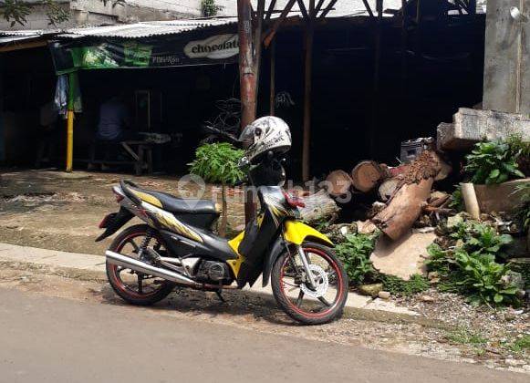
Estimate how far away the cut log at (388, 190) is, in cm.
806.2
